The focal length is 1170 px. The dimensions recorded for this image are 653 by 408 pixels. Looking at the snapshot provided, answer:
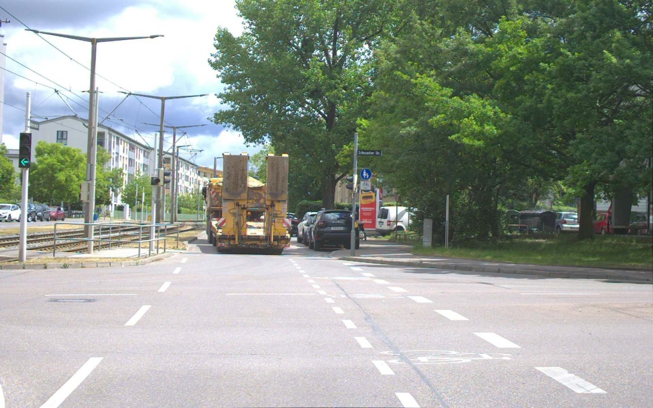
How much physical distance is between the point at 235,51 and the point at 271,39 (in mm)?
2665

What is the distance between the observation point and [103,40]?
5648 cm

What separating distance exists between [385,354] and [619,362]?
7.60 ft

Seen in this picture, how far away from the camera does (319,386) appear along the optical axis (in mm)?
9596

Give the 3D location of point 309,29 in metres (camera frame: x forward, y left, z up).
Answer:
(76.94, 0.97, 11.16)

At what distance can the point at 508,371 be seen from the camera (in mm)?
10652

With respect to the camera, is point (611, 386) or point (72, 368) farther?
point (72, 368)

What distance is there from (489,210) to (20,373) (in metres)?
35.1

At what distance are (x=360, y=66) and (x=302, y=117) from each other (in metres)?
5.11

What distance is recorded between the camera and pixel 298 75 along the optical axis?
76.0 meters

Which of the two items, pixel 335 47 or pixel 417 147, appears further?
pixel 335 47

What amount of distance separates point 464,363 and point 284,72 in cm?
6858

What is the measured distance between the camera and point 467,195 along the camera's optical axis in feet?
146

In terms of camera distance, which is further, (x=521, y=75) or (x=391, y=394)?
(x=521, y=75)

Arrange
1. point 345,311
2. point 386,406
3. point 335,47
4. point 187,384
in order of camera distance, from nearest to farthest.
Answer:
point 386,406
point 187,384
point 345,311
point 335,47

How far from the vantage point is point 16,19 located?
27.0 m

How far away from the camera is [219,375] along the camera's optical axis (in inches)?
400

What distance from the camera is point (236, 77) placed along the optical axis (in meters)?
77.7

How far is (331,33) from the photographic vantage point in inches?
3026

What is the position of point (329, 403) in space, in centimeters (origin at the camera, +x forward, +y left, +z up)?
(881, -4, -153)

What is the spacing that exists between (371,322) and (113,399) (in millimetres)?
6724

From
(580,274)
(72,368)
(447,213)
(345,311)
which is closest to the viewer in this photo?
(72,368)

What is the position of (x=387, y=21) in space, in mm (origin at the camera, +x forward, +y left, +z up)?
(77836, -4193, 11805)
